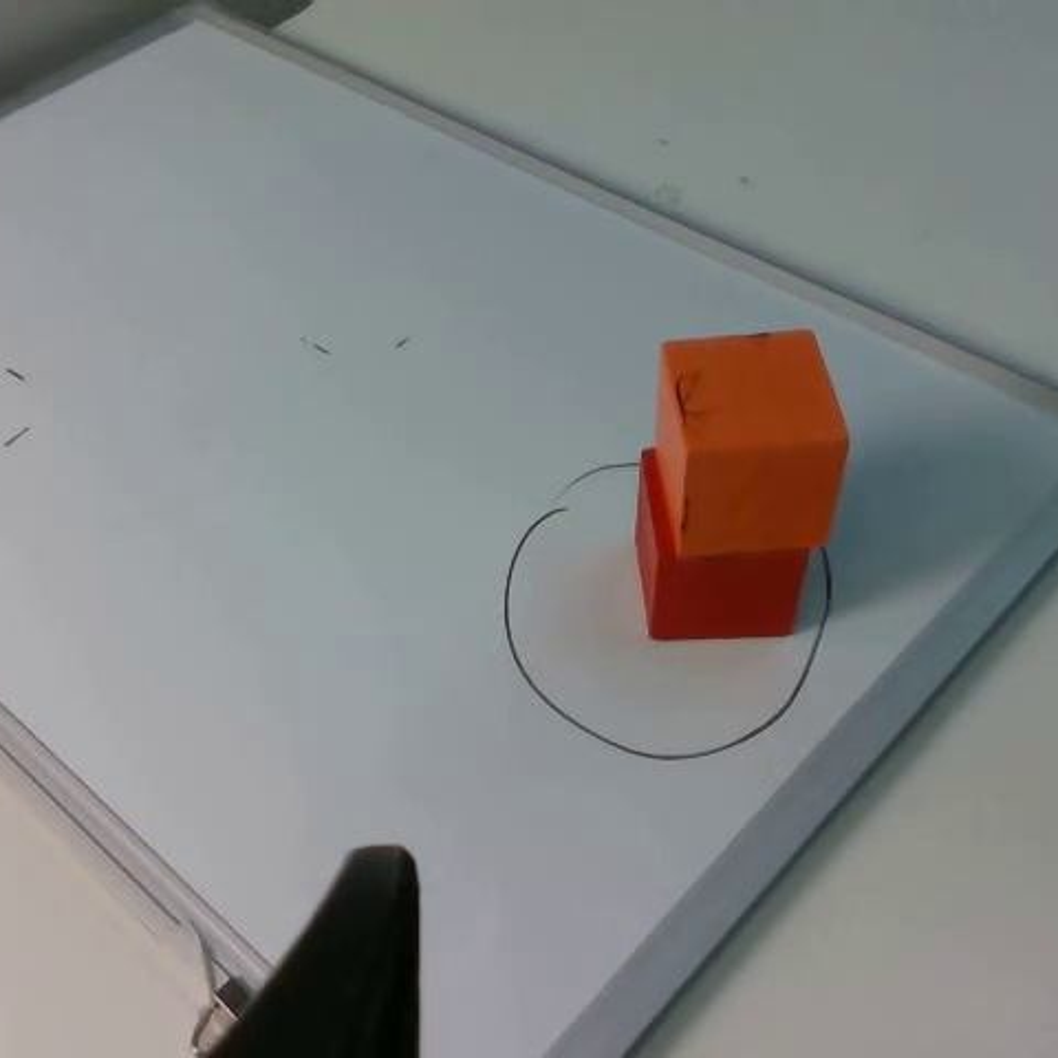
Before I do anything, I need to know how wide the orange cube at [752, 435] is. Use centimetres.
6.5 cm.
Which object lies further away from the lens, the framed whiteboard at [199, 384] or the orange cube at [752, 435]?
The framed whiteboard.
